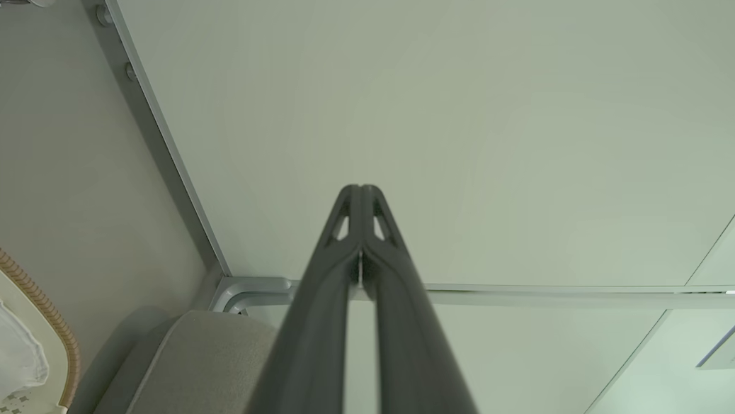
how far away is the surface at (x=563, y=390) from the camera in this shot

about 113.6 cm

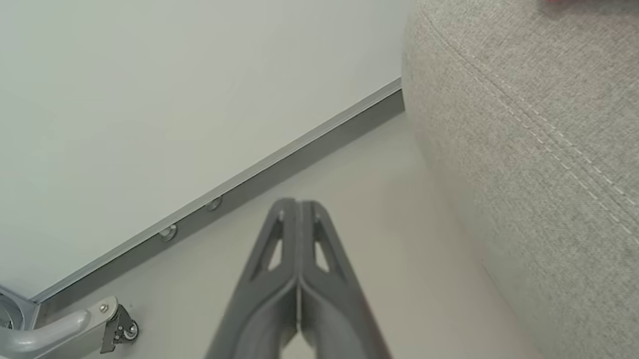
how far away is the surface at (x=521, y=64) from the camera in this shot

about 24.7 cm

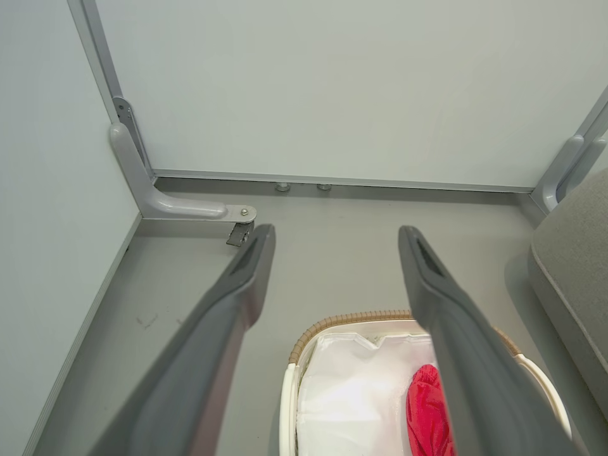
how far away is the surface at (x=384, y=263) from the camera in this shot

about 64.4 cm

